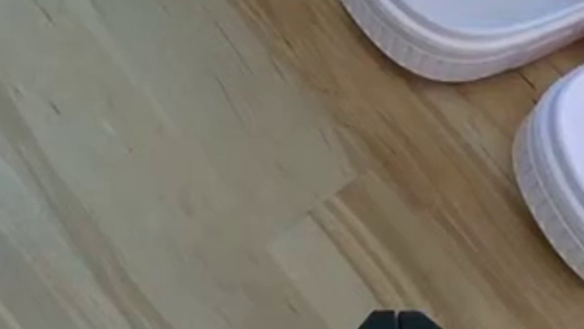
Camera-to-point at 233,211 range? 19.7cm.
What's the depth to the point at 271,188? 20.1cm.
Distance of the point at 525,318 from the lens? 18.9cm.
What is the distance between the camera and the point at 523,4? 20.8cm.
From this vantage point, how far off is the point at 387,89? 22.1cm.
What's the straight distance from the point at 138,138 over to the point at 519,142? 12.0cm.
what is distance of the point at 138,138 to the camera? 20.5cm.
